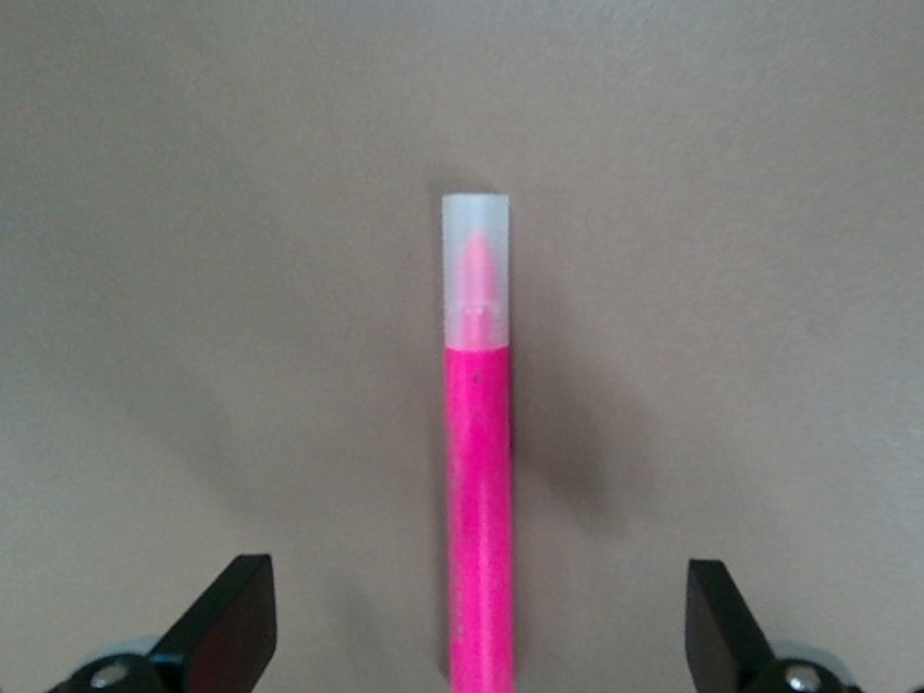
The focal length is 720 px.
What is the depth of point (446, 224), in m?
0.168
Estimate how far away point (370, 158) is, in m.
0.172
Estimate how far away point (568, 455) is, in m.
0.179
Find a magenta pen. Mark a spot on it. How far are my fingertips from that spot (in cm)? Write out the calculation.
Where the fingertips would meet: at (487, 586), depth ≈ 16.4 cm
Magenta pen: at (479, 499), depth ≈ 17.2 cm
Forward = object depth − fingertip depth = 17.2 − 16.4 = 0.8 cm
Right of the fingertips ≈ -0.2 cm
Down from the fingertips ≈ -1.8 cm
Distance = √(forward² + right² + down²) = √(0.8² + (-0.2)² + (-1.8)²) = 2.0 cm
